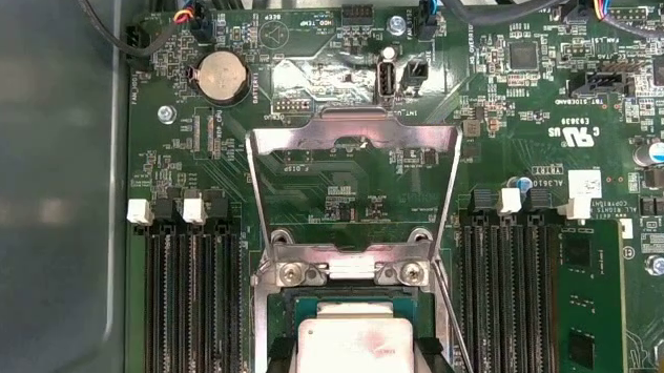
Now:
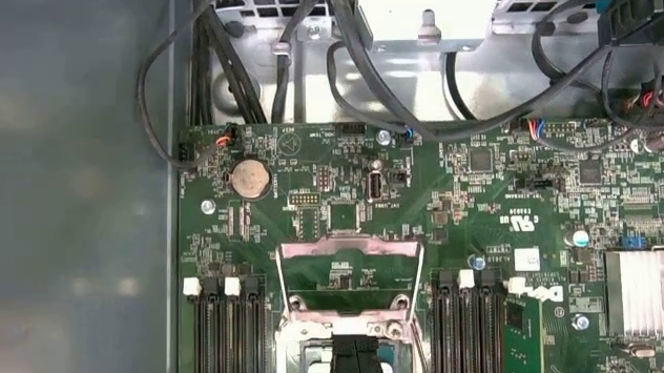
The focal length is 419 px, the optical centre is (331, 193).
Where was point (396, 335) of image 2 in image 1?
[414, 280]
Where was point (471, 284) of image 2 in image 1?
[516, 207]
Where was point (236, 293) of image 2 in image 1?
[200, 220]
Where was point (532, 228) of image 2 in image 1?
[591, 143]
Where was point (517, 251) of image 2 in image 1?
[572, 173]
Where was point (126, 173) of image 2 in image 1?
[36, 34]
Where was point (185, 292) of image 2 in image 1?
[130, 219]
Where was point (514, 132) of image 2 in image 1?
[566, 20]
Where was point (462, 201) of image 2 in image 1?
[500, 107]
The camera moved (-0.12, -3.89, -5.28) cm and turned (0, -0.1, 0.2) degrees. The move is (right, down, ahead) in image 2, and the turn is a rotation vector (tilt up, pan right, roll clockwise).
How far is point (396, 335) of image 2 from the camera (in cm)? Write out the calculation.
Same point in image 1: (414, 280)
Lens distortion: small
Corrected for the turn = (414, 280) rotated by (0, 0.1, -0.2) degrees = (415, 280)
Shift in y = 280 - 335 = -55 px
Pixels from centre = 280 - 193 = 87 px
Depth = (focal length * move down - pixels from centre * move ahead) / shift = (419 * (-3.89) - 87 * (-5.28)) / (-55) = (-1629.91 - (-459.36)) / (-55) = -1170.55 / (-55) = 21.3 cm
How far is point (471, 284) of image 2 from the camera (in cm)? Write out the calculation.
Same point in image 1: (516, 207)
Lens distortion: small
Corrected for the turn = (516, 207) rotated by (0, 0.1, -0.2) degrees = (517, 206)
Shift in y = 206 - 284 = -78 px
Pixels from centre = 206 - 193 = 13 px
Depth = (focal length * move down - pixels from centre * move ahead) / shift = (419 * (-3.89) - 13 * (-5.28)) / (-78) = (-1629.91 - (-68.64)) / (-78) = -1561.27 / (-78) = 20.0 cm
